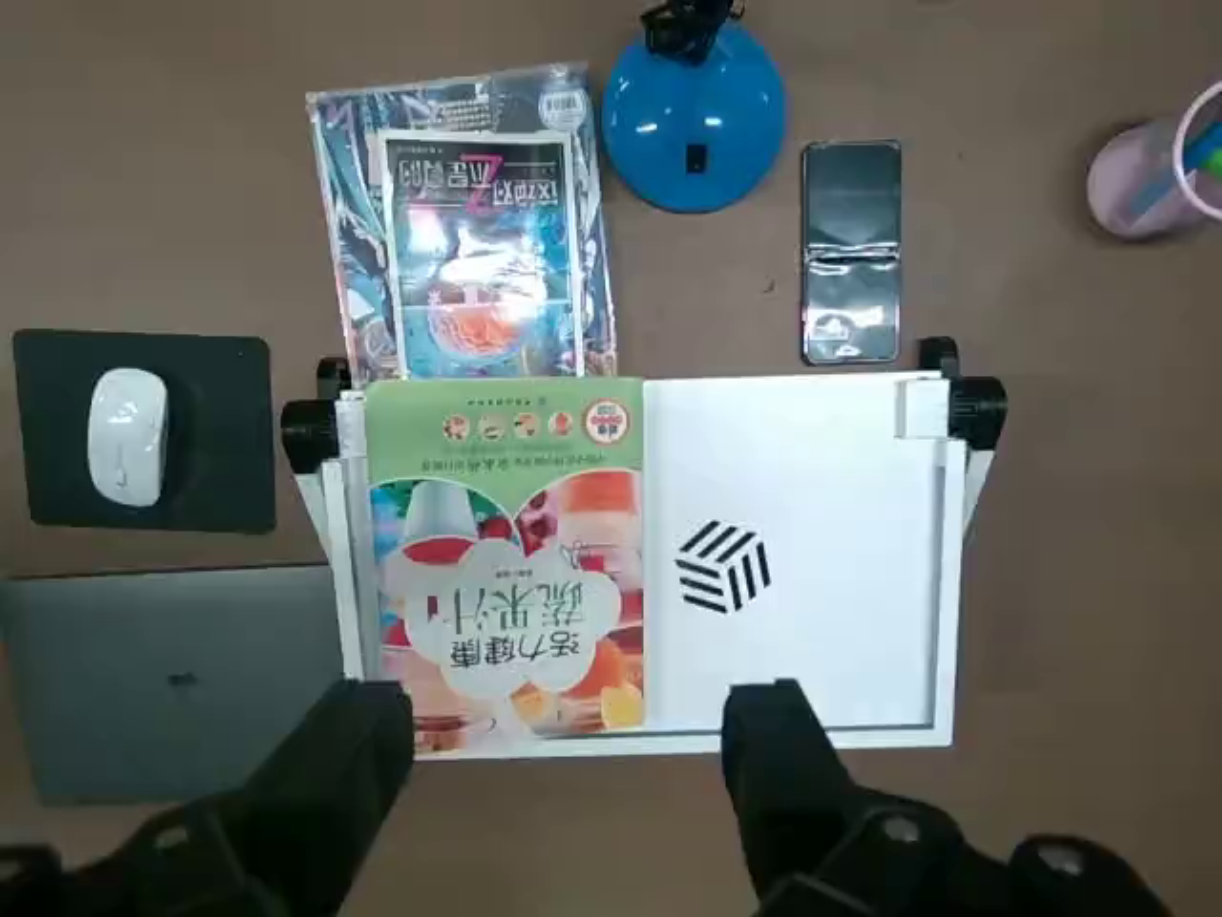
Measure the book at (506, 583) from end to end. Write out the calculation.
Physical size ≈ 24.2 cm
Opposite edges: (504, 379), (509, 742)
Size in pixels = √((509 - 504)² + (742 - 379)²) = 363 px
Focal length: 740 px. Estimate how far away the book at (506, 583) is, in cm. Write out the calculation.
Depth = focal length · physical size / size in pixels = 740 · 24.2 / 363 = 49.3 cm
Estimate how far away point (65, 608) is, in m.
0.62
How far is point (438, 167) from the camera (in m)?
0.53
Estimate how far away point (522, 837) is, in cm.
66.7
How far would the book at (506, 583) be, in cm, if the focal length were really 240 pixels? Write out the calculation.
Depth = focal length · physical size / size in pixels = 240 · 24.2 / 363 = 16.0 cm
